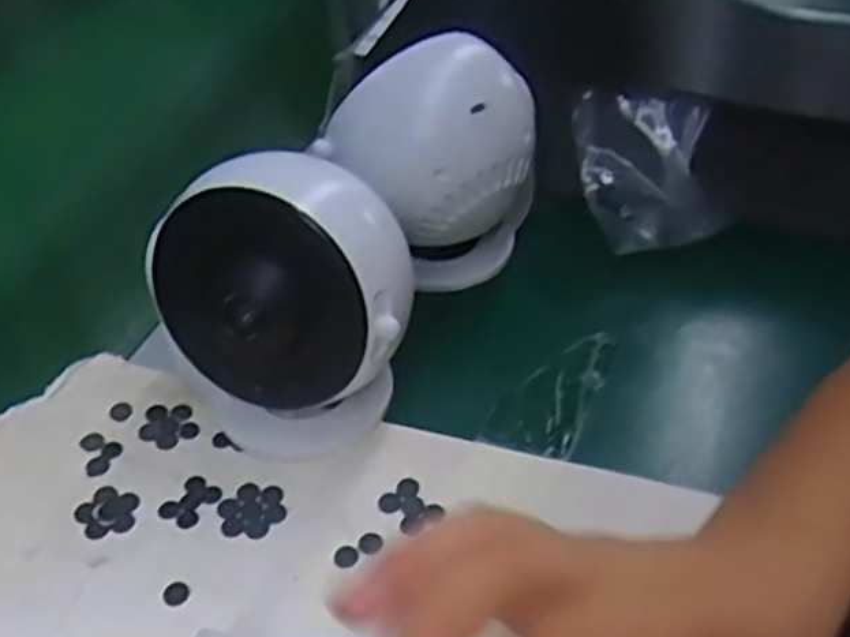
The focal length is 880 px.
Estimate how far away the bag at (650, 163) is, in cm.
49.8
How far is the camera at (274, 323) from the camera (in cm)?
39.0
